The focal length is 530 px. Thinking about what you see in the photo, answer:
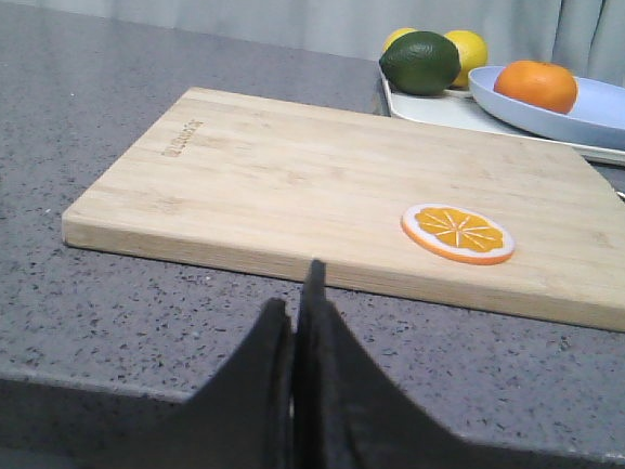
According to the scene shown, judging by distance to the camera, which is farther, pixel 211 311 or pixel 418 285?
pixel 418 285

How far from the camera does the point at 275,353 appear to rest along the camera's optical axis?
9.8 centimetres

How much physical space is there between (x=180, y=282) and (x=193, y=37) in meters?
0.559

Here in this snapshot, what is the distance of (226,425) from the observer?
7.0cm

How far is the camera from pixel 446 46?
1.857ft

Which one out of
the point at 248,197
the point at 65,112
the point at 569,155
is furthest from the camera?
the point at 569,155

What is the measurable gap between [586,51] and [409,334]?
66.5 centimetres

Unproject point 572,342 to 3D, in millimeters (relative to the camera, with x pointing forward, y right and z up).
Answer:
(247, 118, -49)

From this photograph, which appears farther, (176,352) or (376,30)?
(376,30)

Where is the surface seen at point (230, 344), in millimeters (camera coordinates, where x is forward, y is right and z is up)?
(213, -33, -44)

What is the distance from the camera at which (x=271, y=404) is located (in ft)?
0.264

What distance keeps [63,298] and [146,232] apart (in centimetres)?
4.6

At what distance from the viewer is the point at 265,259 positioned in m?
0.251

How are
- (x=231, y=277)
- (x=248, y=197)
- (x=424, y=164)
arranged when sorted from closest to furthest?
(x=231, y=277) < (x=248, y=197) < (x=424, y=164)

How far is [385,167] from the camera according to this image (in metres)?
0.356

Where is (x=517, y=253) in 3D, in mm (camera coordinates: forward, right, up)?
(279, 106, -10)

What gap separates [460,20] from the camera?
0.721 m

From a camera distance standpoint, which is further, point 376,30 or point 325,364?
point 376,30

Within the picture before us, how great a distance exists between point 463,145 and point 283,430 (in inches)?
14.50

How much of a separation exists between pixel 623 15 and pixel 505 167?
479 millimetres

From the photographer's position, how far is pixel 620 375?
232mm

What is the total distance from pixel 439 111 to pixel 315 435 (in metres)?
0.512

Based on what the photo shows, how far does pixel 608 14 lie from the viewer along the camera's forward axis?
27.87 inches
